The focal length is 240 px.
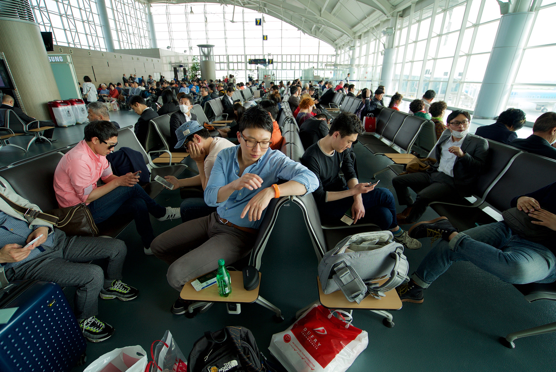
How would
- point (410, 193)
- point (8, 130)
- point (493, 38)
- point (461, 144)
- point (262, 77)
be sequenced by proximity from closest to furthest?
point (461, 144) → point (410, 193) → point (8, 130) → point (493, 38) → point (262, 77)

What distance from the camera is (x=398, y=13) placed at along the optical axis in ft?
42.9

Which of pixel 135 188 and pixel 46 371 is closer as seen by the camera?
pixel 46 371

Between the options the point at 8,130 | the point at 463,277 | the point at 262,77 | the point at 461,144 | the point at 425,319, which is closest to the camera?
the point at 425,319

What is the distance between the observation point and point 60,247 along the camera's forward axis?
171cm

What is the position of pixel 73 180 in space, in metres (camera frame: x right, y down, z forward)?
(-1.61, -0.04, 1.92)

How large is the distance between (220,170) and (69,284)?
47.6 inches

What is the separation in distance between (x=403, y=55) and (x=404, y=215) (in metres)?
14.6

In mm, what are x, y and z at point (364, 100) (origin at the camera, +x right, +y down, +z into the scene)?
(2024, -1998, 5707)

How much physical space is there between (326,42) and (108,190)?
34.1 metres

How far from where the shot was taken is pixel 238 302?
1.34 meters

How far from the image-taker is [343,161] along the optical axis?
247 cm

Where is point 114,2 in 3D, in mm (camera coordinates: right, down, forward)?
(-14600, -16396, 21734)

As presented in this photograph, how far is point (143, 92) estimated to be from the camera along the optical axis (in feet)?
41.2

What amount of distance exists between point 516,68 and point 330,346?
9.63 m

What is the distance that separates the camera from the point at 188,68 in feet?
85.1

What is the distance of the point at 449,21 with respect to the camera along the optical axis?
33.8ft

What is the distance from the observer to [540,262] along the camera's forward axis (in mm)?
1551

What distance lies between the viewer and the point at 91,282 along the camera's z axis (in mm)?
1618

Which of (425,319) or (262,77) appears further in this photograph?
(262,77)

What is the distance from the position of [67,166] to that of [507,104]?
1080cm

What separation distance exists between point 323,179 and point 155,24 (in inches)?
1402
